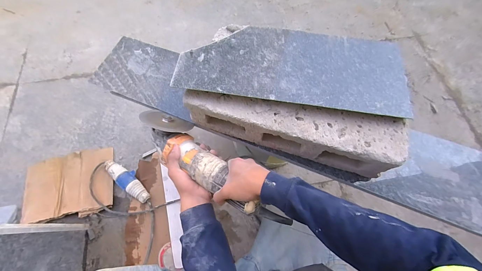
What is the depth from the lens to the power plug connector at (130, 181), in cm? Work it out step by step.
Edges: (105, 161), (150, 198)
Physical span across the view ≈ 19.5 cm
Span in the image = √((150 - 105)² + (198 - 161)²) = 58 px
Focal length ≈ 220 px
Depth = focal length × physical span / span in the image = 220 × 19.5 / 58 = 74.0 cm
